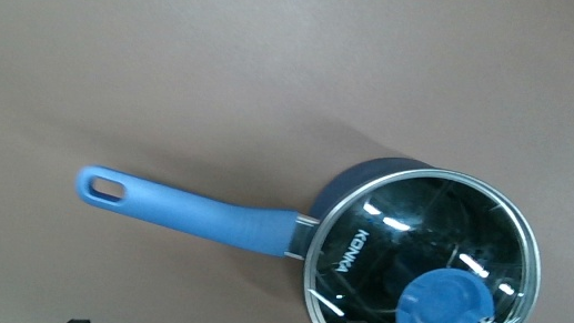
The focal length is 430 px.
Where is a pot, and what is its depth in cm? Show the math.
Pixel: (415, 250)
Opposite edges: (75, 187), (536, 296)
Size in pixels = sqrt((536 - 75)**2 + (296 - 187)**2) = 474 px
Actual size ~ 35.8 cm
Depth = focal length * actual size / size in pixels = 430 * 35.8 / 474 = 32.5 cm
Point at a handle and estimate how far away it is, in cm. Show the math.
Pixel: (252, 229)
Opposite edges: (75, 185), (292, 235)
Size in pixels = sqrt((292 - 75)**2 + (235 - 185)**2) = 223 px
Actual size ~ 16.2 cm
Depth = focal length * actual size / size in pixels = 430 * 16.2 / 223 = 31.2 cm
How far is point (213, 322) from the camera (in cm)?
42.4
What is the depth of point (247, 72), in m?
0.380
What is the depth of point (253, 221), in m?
0.314
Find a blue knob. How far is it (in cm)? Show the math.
Pixel: (442, 305)
Opposite edges: (396, 312), (493, 312)
Size in pixels = 493 - 396 = 97 px
Actual size ~ 6.5 cm
Depth = focal length * actual size / size in pixels = 430 * 6.5 / 97 = 28.8 cm
